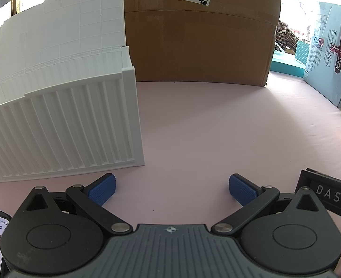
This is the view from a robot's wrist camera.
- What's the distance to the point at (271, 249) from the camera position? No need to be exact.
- around 4 cm
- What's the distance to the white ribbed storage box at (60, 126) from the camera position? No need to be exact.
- around 12 cm
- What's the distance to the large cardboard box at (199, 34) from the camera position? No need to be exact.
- around 26 cm
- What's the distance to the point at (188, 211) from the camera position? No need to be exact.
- around 13 cm
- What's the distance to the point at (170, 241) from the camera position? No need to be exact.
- around 5 cm
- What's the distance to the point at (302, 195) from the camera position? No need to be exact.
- around 7 cm
